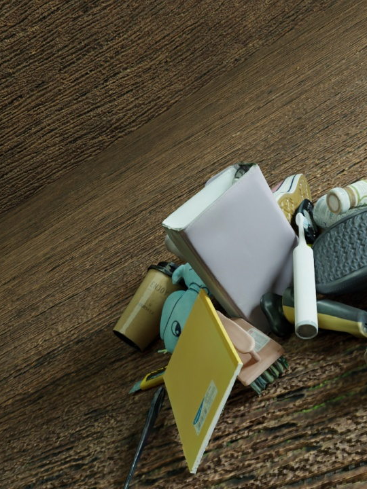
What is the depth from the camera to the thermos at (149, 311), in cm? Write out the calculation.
Edges: (176, 264), (128, 344)
Actual span across the line of sight ≈ 15.5 cm
Span in pixels = √((176 - 128)² + (344 - 264)²) = 93 px
Focal length ≈ 620 px
Depth = focal length × actual span / span in pixels = 620 × 15.5 / 93 = 103.3 cm
